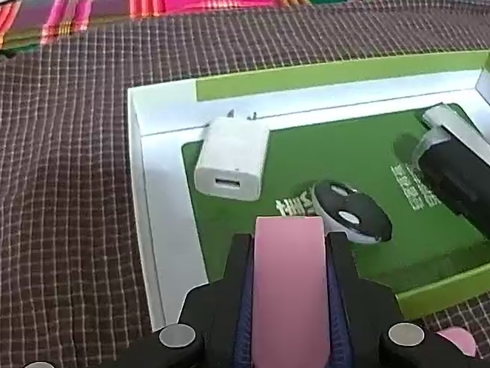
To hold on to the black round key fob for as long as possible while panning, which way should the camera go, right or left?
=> right
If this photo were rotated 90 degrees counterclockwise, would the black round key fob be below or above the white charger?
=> above
